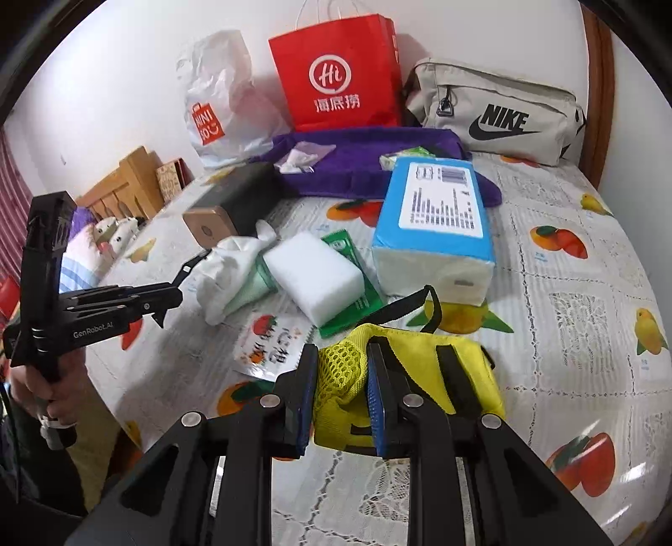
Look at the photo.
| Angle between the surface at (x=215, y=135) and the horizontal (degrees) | 88° |
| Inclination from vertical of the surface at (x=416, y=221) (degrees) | 87° |
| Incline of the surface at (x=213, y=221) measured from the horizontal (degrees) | 86° |
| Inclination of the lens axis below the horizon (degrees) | 46° |
